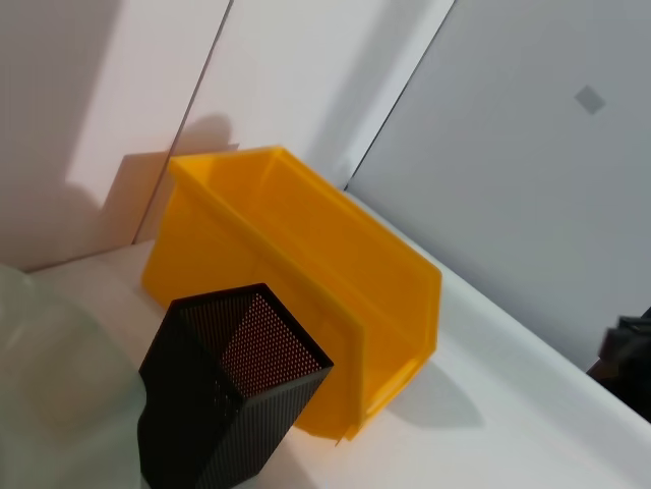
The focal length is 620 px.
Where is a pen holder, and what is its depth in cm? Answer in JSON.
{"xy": [229, 397], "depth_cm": 31.2}
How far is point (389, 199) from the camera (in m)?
0.854
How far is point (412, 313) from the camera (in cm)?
50.5
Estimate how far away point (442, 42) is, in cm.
76.3
